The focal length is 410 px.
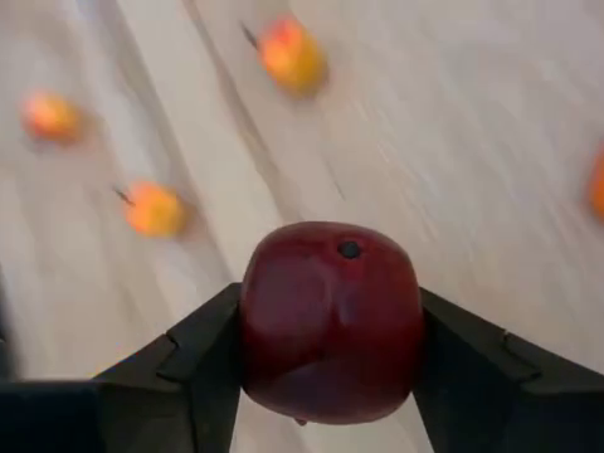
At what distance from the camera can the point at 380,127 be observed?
187mm

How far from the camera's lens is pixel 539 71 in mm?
165

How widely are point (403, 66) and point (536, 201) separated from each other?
0.268ft

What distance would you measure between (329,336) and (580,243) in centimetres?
12.4

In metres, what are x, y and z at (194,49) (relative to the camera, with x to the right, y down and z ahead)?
(-0.064, -0.104, 0.235)

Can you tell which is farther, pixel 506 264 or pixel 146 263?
pixel 146 263

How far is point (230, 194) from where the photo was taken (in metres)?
0.214

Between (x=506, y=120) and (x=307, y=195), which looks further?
(x=307, y=195)

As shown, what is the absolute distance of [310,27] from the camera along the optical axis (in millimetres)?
207

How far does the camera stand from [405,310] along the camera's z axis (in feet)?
0.272

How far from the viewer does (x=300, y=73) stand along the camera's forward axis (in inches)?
7.61

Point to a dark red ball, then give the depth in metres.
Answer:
[332, 320], 0.079 metres

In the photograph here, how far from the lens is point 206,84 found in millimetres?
229

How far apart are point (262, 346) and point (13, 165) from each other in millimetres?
306

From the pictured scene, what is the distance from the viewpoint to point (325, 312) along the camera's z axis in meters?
0.080

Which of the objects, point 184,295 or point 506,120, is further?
point 184,295

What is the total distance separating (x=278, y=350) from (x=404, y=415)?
115 mm

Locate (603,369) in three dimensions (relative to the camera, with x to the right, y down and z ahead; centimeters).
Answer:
(10.6, 5.0, 14.7)
